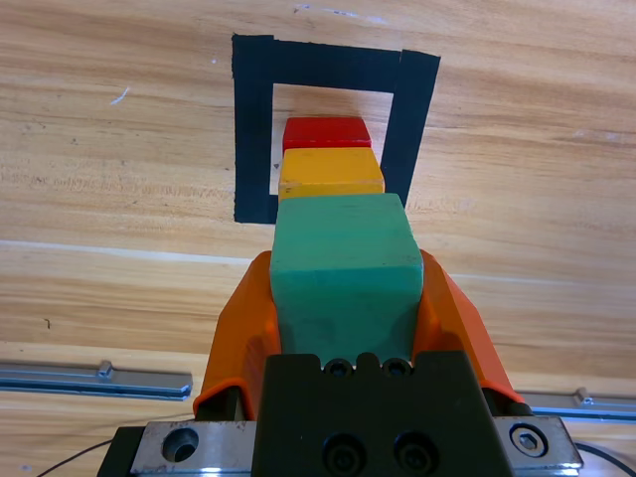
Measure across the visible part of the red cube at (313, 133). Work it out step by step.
True size ≈ 4.0 cm
Edge pixels: (284, 135), (367, 130)
Apparent size = √((367 − 284)² + (135 − 130)²) = 83 px
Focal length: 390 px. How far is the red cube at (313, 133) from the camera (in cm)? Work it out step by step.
Distance from the camera = focal length × true size / apparent size = 390 × 4.0 / 83 = 18.8 cm
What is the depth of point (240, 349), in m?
0.096
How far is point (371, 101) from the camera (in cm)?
20.4
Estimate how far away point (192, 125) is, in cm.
20.9
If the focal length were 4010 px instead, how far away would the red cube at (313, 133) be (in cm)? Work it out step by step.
Distance from the camera = focal length × true size / apparent size = 4010 × 4.0 / 83 = 193.3 cm
